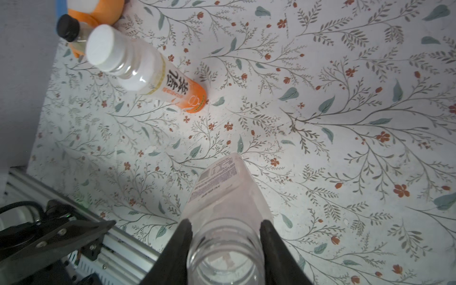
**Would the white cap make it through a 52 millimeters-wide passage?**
Yes

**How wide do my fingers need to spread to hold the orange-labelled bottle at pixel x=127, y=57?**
Roughly 53 millimeters.

